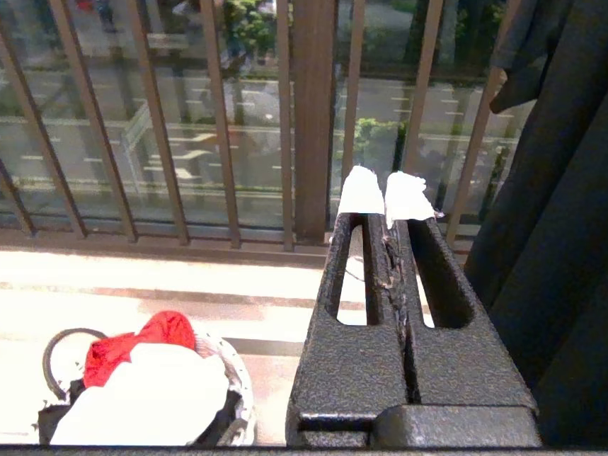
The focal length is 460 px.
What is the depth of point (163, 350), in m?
0.803
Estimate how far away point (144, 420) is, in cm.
70.8
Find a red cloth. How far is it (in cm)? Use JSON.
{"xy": [128, 345], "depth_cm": 86.6}
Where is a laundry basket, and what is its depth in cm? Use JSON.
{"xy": [236, 389], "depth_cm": 86.2}
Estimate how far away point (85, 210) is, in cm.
111.0
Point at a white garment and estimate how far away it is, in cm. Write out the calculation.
Location: (149, 406)
Opposite edges: (81, 394), (225, 394)
Size in pixels = 225 - 81 = 144 px
Actual size ≈ 24.0 cm
Distance from the camera = focal length * actual size / size in pixels = 460 * 24.0 / 144 = 76.7 cm
